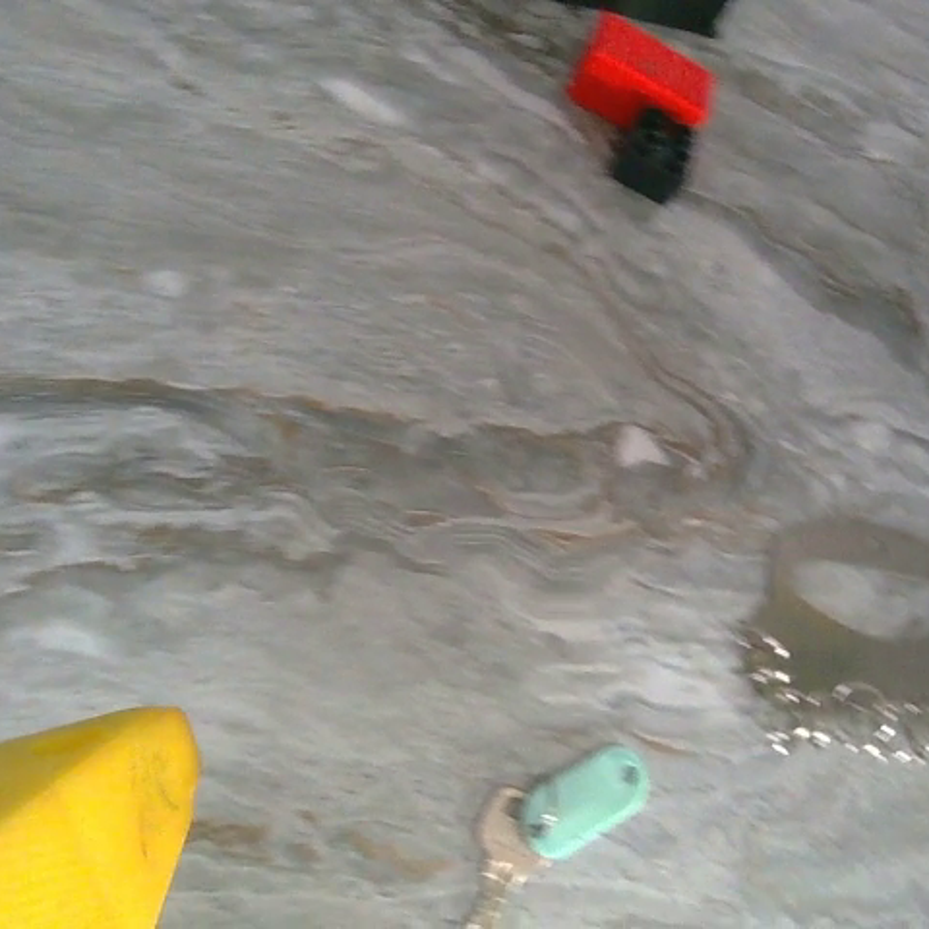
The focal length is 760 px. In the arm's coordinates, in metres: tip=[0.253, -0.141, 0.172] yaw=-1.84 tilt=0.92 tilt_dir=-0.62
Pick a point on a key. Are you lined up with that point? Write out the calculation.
Key: pixel (511, 862)
Going straight down, the gripper lands at: (354, 770)
Gap right in the image ≈ 0.052 m
Gap up in the image ≈ -0.026 m
Image right, in the arm's axes = (cos(yaw), sin(yaw)) = (cos(-1.84), sin(-1.84)) = (-0.266, -0.964)
Image up, in the arm's axes = (-sin(yaw), cos(yaw)) = (0.964, -0.266)
Move = gap right * image right + gap up * image up = 0.052 * (-0.266, -0.964) + (-0.026) * (0.964, -0.266) = (-0.039, -0.043) m
New position = tip + move = (0.253, -0.141) + (-0.039, -0.043) = (0.214, -0.184) m
Distance to move = sqrt((-0.039)^2 + (-0.043)^2) = 0.058 m
Lined up (within 0.02 m)? 0.058 >= 0.02, so no
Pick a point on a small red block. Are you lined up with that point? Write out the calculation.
Small red block: pixel (628, 72)
Going straight down, the gripper lands at: (354, 770)
Gap right in the image ≈ 0.080 m
Gap up in the image ≈ 0.286 m
Image right, in the arm's axes = (cos(yaw), sin(yaw)) = (cos(-1.84), sin(-1.84)) = (-0.266, -0.964)
Image up, in the arm's axes = (-sin(yaw), cos(yaw)) = (0.964, -0.266)
Move = gap right * image right + gap up * image up = 0.080 * (-0.266, -0.964) + 0.286 * (0.964, -0.266) = (0.254, -0.153) m
New position = tip + move = (0.253, -0.141) + (0.254, -0.153) = (0.507, -0.294) m
Distance to move = sqrt(0.254^2 + (-0.153)^2) = 0.297 m
Lined up (within 0.02 m)? 0.297 >= 0.02, so no
